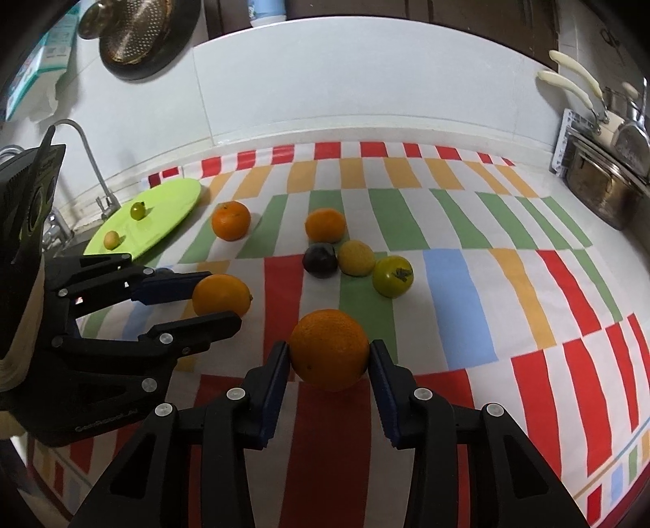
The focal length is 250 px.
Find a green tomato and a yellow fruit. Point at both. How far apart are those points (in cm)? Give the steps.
Green tomato: pixel (393, 276), depth ≈ 16.4 cm
Yellow fruit: pixel (356, 258), depth ≈ 18.1 cm
Offset across the image ≈ 2.6 cm
Depth offset = 18.1 - 16.4 = 1.7 cm
Distance = sqrt(offset across the image^2 + depth offset^2) = sqrt(2.6^2 + 1.7^2) = 3.1 cm
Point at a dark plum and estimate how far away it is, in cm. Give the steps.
Pixel: (320, 260)
Opposite edges: (314, 244), (324, 278)
Size in the image = sqrt((324 - 314)^2 + (278 - 244)^2) = 35 px
Real size ≈ 2.7 cm
Distance = focal length * real size / size in the image = 250 * 2.7 / 35 = 19.3 cm
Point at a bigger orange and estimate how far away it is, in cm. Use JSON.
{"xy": [329, 349], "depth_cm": 10.2}
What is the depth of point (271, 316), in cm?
17.4
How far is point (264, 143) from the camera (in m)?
0.37
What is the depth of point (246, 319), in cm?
17.4
